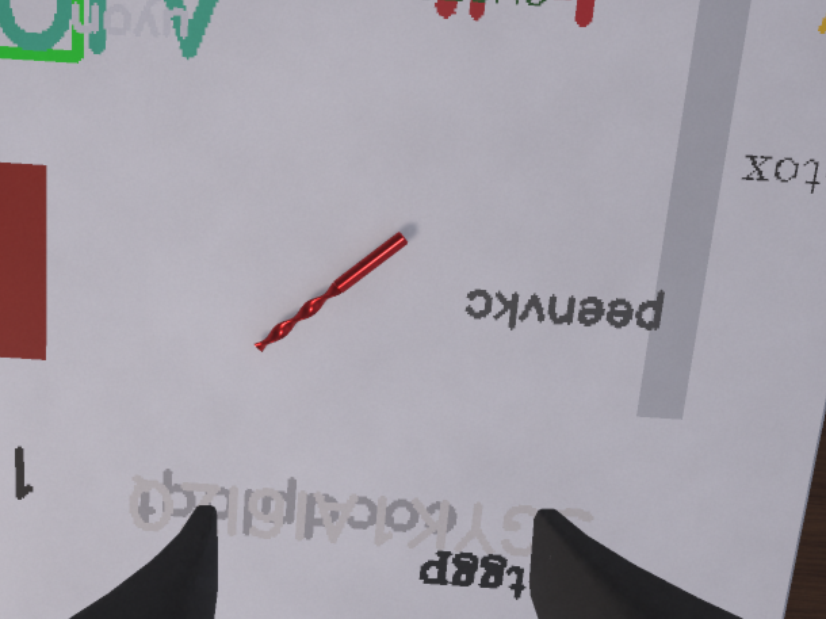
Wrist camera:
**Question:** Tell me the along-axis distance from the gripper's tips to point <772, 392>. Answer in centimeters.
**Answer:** Roughly 16.7 centimeters

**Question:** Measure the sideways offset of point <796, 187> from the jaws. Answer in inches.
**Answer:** Right: 5.5 inches

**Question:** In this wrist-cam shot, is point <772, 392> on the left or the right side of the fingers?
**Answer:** Right

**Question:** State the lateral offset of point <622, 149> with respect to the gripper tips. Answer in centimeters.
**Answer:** Right: 8.7 centimeters

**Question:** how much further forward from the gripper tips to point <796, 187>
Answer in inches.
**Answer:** Roughly 6.6 inches

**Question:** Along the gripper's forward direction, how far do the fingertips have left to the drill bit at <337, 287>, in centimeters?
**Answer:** Roughly 16.5 centimeters

